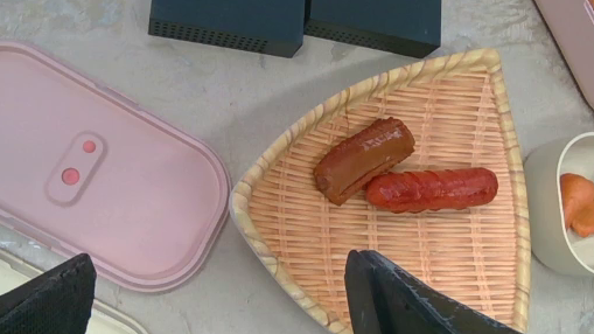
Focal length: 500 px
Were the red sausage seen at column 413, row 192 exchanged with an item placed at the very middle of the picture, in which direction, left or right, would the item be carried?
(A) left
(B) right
B
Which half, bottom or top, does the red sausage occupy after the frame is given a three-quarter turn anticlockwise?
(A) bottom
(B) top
A
